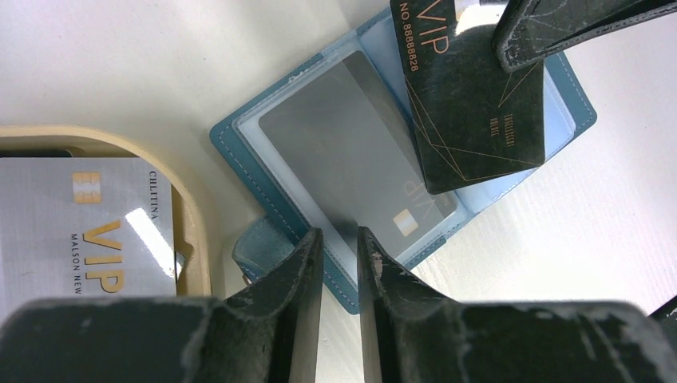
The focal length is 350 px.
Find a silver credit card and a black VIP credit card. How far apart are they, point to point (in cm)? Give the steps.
Silver credit card: at (88, 230), depth ≈ 12.2 cm
Black VIP credit card: at (476, 103), depth ≈ 14.3 cm
Offset in the image plane ≈ 15.5 cm
Depth offset = 14.3 - 12.2 = 2.1 cm
Distance = √(offset in the image plane² + depth offset²) = √(15.5² + 2.1²) = 15.6 cm
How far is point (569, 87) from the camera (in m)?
0.16
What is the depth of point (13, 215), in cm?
11.7
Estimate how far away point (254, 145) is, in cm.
14.0
